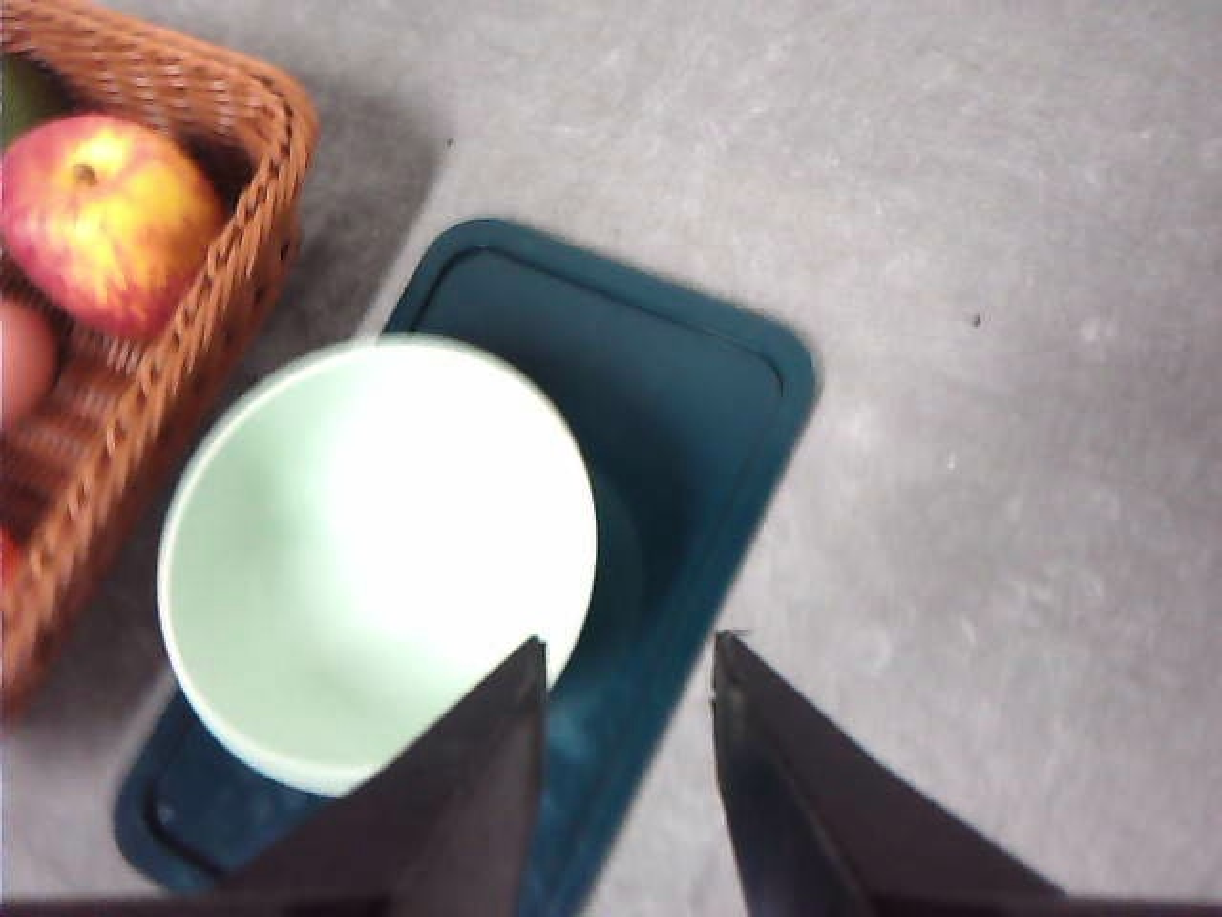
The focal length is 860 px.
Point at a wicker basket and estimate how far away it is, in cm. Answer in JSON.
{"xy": [107, 434], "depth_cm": 27.6}
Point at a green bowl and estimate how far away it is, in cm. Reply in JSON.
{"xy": [379, 524], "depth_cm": 30.5}
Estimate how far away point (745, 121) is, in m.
0.349
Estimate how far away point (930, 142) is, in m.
0.336
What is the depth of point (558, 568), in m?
0.272
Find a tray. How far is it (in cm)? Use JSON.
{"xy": [680, 390], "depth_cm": 31.8}
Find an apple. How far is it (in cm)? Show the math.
Location: (111, 218)
Edges: (48, 296), (152, 131)
Size in the image = √((152 - 48)² + (296 - 131)²) = 195 px
True size ≈ 6.7 cm
Depth = focal length × true size / size in the image = 860 × 6.7 / 195 = 29.5 cm
